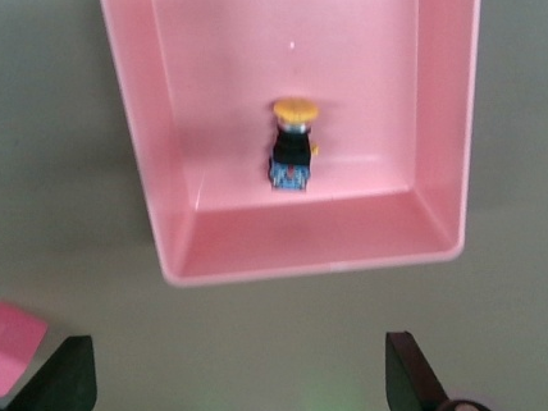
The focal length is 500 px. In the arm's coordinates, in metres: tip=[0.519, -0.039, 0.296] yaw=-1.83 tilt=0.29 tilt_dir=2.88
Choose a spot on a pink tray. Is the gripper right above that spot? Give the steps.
Pink tray: at (443, 56)
Going straight down, the gripper lands at: (256, 93)
Offset right in the image ≈ 0.144 m
Offset up in the image ≈ 0.041 m
Image right, in the arm's axes = (cos(yaw), sin(yaw)) = (cos(-1.83), sin(-1.83)) = (-0.256, -0.967)
Image up, in the arm's axes = (-sin(yaw), cos(yaw)) = (0.967, -0.256)
Move = offset right × image right + offset up × image up = 0.144 × (-0.256, -0.967) + 0.041 × (0.967, -0.256) = (0.003, -0.150) m
New position = tip + move = (0.519, -0.039) + (0.003, -0.150) = (0.522, -0.189) m
Distance to move = √(0.003² + (-0.150)²) = 0.150 m
Lined up (within 0.02 m)? 0.150 ≥ 0.02, so no
